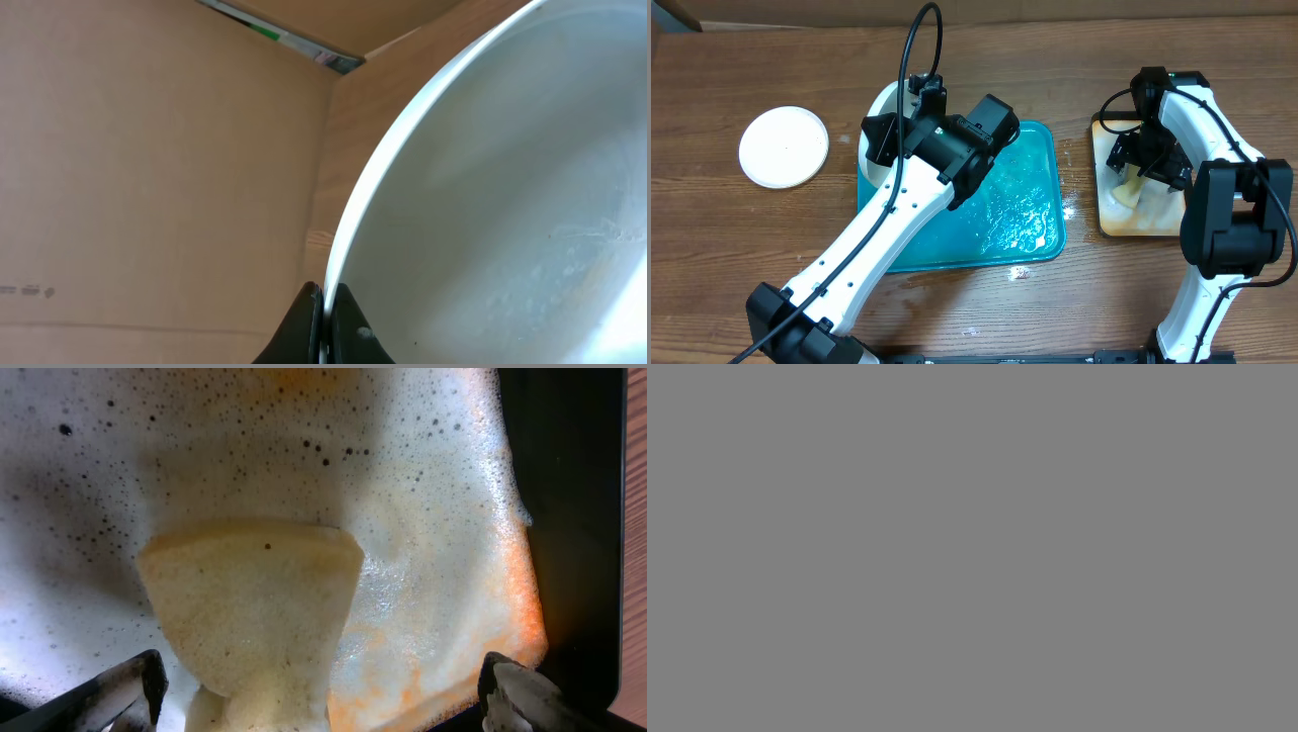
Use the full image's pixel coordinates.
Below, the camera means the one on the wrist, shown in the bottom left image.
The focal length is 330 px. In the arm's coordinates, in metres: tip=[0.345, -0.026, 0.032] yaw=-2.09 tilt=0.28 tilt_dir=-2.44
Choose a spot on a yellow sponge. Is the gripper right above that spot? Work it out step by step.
Yellow sponge: at (253, 611)
Spot straight below the gripper: (318, 666)
Error right in the image ≈ -0.017 m
Error up in the image ≈ 0.021 m
Image right, in the arm's axes = (cos(yaw), sin(yaw)) = (cos(-2.09), sin(-2.09)) = (-0.496, -0.868)
Image up, in the arm's axes = (-sin(yaw), cos(yaw)) = (0.868, -0.496)
Move = error right * image right + error up * image up = -0.017 * (-0.496, -0.868) + 0.021 * (0.868, -0.496) = (0.027, 0.004) m
Goal = tip + move = (0.345, -0.026) + (0.027, 0.004) = (0.372, -0.022) m
Length of the move = sqrt(0.027^2 + 0.004^2) = 0.027 m
Lined up (within 0.02 m)? 0.027 >= 0.02, so no
